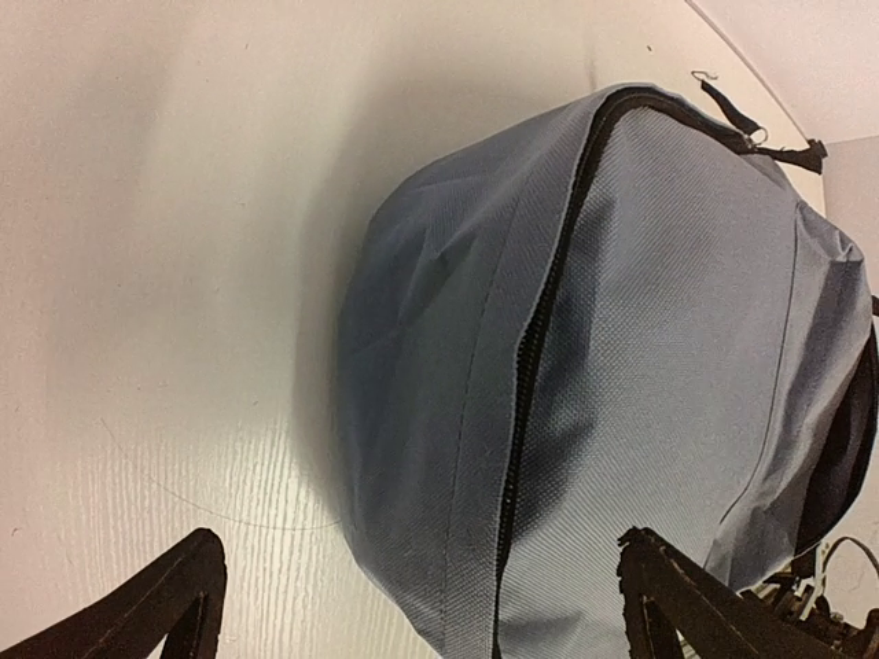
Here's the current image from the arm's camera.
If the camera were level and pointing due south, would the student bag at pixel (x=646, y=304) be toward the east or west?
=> west
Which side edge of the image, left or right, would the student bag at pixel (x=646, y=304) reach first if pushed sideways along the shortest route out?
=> right
